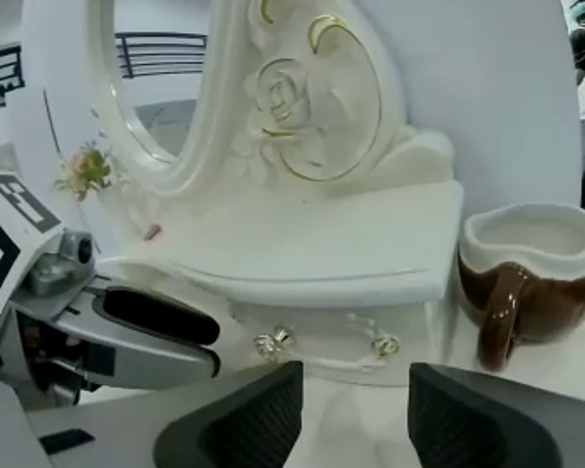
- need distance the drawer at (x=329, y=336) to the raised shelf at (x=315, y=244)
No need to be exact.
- 5 centimetres
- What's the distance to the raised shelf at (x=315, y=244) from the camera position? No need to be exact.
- 14 centimetres
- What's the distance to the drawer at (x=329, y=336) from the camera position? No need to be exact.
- 13 centimetres
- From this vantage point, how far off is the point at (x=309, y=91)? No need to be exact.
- 19 centimetres
